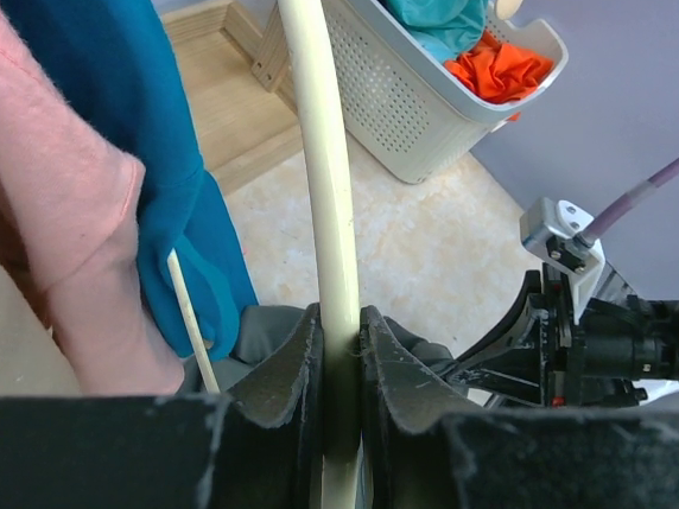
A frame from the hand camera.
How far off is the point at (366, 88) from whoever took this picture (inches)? 24.4 inches from the camera.
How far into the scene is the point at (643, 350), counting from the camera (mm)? Somewhere near 310 millimetres.
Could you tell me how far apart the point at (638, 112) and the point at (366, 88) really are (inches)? About 15.3 inches.
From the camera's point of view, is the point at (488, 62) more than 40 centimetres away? Yes.
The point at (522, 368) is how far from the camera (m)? Close to 0.358 metres.
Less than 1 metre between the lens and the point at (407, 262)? Yes.
